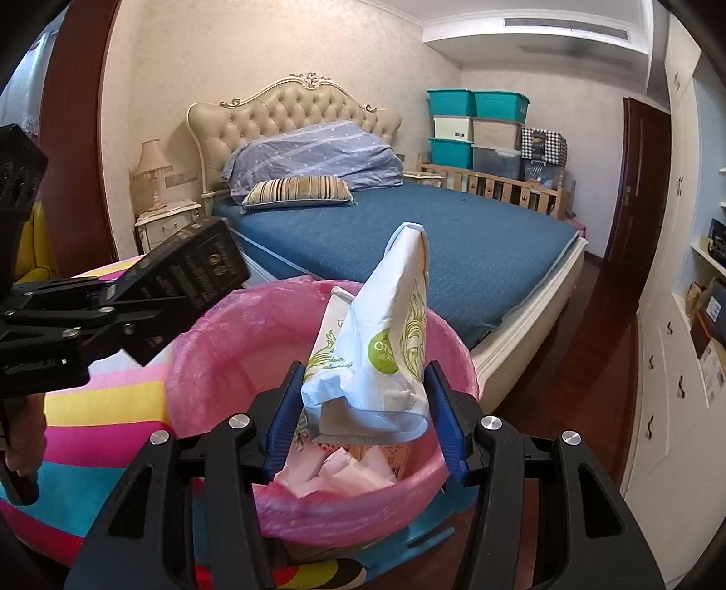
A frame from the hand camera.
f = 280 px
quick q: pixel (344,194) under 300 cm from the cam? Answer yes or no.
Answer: Yes
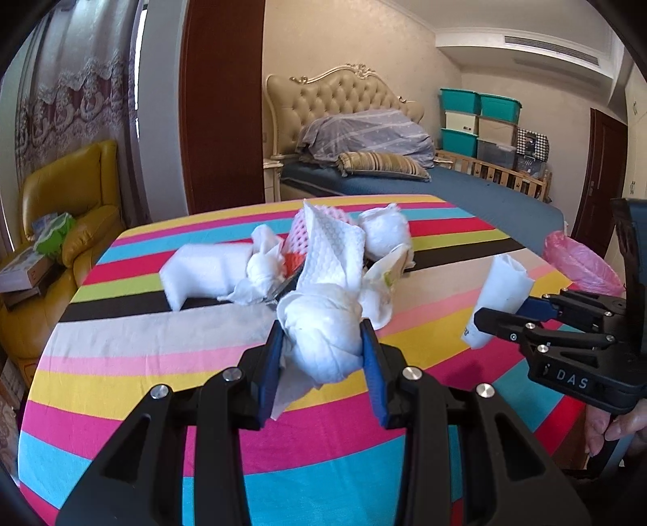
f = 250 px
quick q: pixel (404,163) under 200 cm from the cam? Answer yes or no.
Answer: Yes
